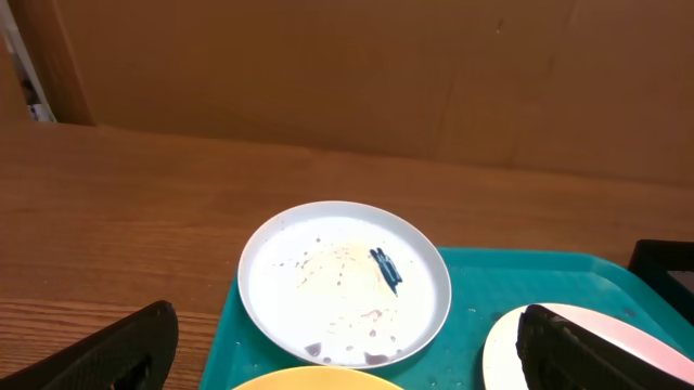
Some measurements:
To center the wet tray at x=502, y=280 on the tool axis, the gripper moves 158 mm to the right and 164 mm down.
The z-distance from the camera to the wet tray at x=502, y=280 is 361 mm.
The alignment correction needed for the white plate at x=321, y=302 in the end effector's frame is 23 mm to the left and 144 mm down.
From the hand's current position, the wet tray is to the right.
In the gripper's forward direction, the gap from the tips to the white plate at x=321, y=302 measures 161 mm.
